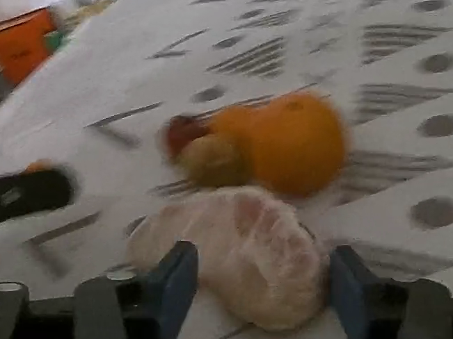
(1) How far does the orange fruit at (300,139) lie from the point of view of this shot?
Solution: 19.6cm.
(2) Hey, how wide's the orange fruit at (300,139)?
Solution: 3.7cm.
